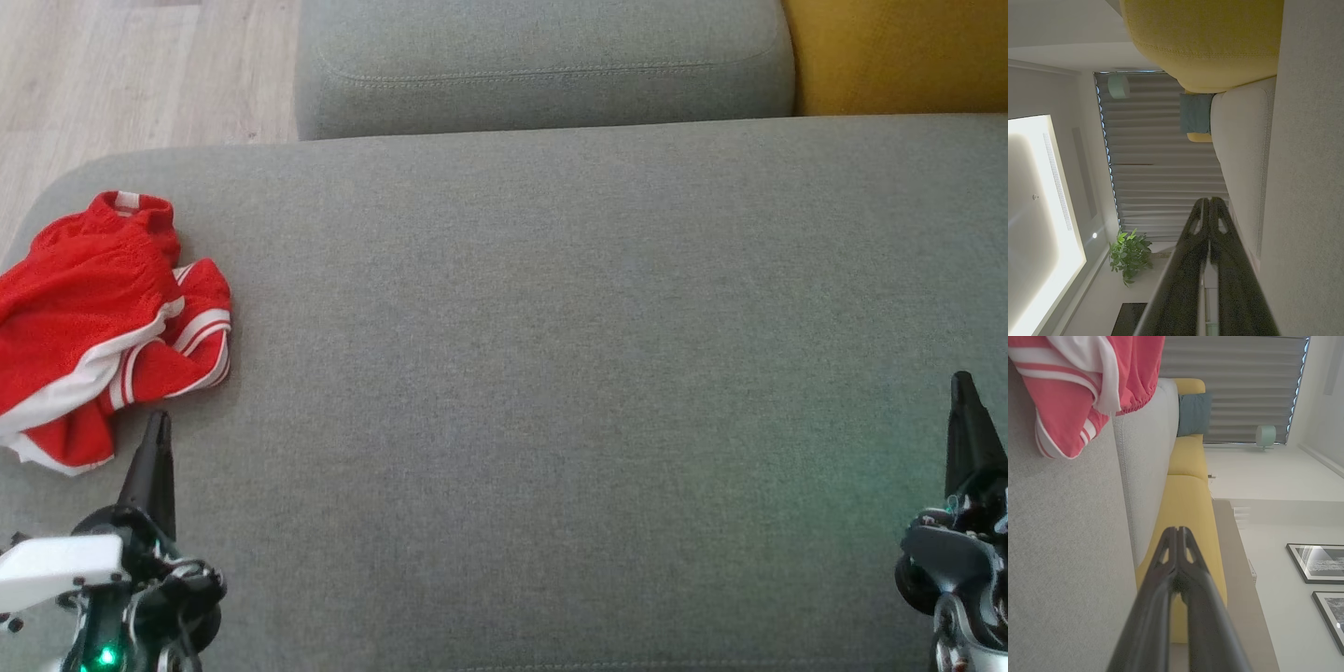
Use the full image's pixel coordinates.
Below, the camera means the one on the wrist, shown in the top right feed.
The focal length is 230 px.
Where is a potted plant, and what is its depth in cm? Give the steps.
Pixel: (1129, 253)
Edge pixels: (1111, 268), (1146, 240)
Size in pixels = sqrt((1146 - 1111)^2 + (268 - 240)^2) = 45 px
Physical size ≈ 70.7 cm
Depth = focal length * physical size / size in pixels = 230 * 70.7 / 45 = 361.4 cm
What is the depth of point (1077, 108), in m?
3.460
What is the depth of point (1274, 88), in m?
0.576
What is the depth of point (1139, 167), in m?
3.975
